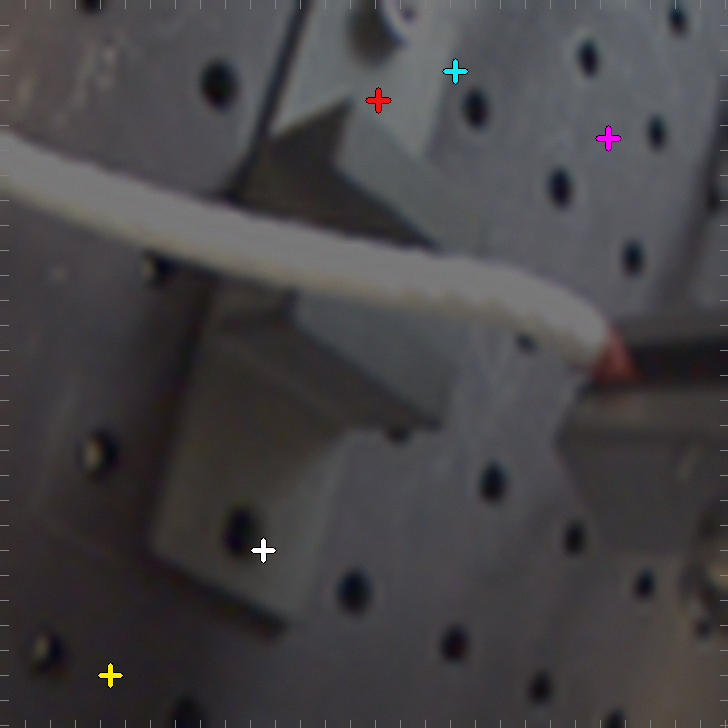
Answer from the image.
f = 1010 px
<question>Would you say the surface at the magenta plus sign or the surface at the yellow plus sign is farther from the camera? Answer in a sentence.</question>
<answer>Of the surface at the magenta plus sign and the surface at the yellow plus sign, the one sitting further away is the surface at the magenta plus sign.</answer>
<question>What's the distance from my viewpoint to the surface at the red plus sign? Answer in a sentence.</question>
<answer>The surface at the red plus sign sits 6.9 inches from the camera.</answer>
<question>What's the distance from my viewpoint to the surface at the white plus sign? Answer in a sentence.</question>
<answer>The range from the camera to the surface at the white plus sign is 6.3 inches.</answer>
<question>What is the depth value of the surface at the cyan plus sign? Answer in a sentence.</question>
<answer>The z-distance from the camera to the surface at the cyan plus sign is 7.4 inches.</answer>
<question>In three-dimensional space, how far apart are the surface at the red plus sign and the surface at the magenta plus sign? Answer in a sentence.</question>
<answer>As the crow flies, the surface at the red plus sign to the surface at the magenta plus sign is 2.5 inches.</answer>
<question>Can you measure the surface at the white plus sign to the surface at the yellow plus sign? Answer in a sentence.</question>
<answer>The real-world distance between the surface at the white plus sign and the surface at the yellow plus sign is approximately 1.1 inches.</answer>
